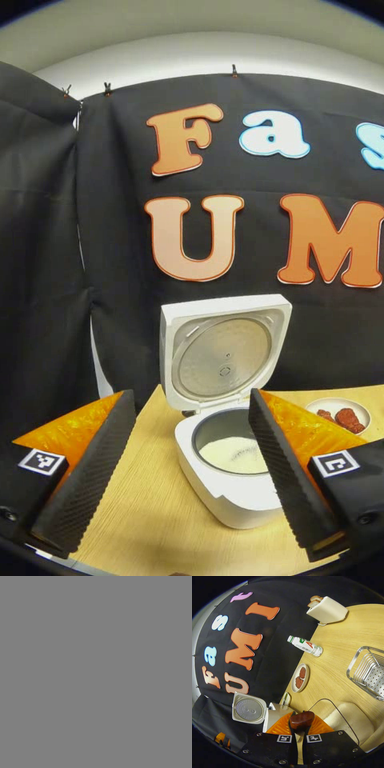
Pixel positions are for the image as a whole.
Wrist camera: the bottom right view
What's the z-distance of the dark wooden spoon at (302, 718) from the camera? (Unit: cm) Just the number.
9.0
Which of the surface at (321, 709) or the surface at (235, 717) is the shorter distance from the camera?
surface at (321, 709)
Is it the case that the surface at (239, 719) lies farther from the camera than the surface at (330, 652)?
Yep
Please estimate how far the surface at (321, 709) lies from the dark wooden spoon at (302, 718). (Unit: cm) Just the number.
21.0
